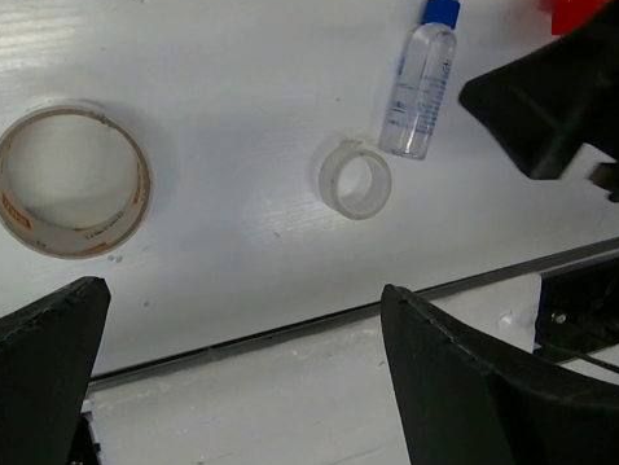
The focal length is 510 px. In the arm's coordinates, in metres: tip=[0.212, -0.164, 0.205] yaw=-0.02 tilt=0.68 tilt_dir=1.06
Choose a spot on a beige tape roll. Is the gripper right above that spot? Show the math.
Beige tape roll: at (64, 242)
Going straight down, the gripper lands at: (157, 189)
Offset right in the picture ≈ -0.053 m
Offset up in the picture ≈ -0.032 m
Picture right, in the arm's axes = (cos(yaw), sin(yaw)) = (cos(-0.02), sin(-0.02)) = (1.000, -0.020)
Picture up, in the arm's axes = (-sin(yaw), cos(yaw)) = (0.020, 1.000)
Move = offset right * picture right + offset up * picture up = -0.053 * (1.000, -0.020) + (-0.032) * (0.020, 1.000) = (-0.054, -0.031) m
New position = tip + move = (0.212, -0.164) + (-0.054, -0.031) = (0.158, -0.195) m
Length of the move = sqrt((-0.054)^2 + (-0.031)^2) = 0.062 m
Lined up (within 0.02 m)? 0.062 >= 0.02, so no
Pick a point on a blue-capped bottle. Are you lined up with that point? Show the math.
Blue-capped bottle: at (424, 69)
Going straight down, the gripper lands at: (157, 189)
Offset right in the picture ≈ 0.189 m
Offset up in the picture ≈ 0.067 m
Picture right, in the arm's axes = (cos(yaw), sin(yaw)) = (cos(-0.02), sin(-0.02)) = (1.000, -0.020)
Picture up, in the arm's axes = (-sin(yaw), cos(yaw)) = (0.020, 1.000)
Move = offset right * picture right + offset up * picture up = 0.189 * (1.000, -0.020) + 0.067 * (0.020, 1.000) = (0.190, 0.063) m
New position = tip + move = (0.212, -0.164) + (0.190, 0.063) = (0.402, -0.101) m
Length of the move = sqrt(0.190^2 + 0.063^2) = 0.200 m
Lined up (within 0.02 m)? 0.200 >= 0.02, so no
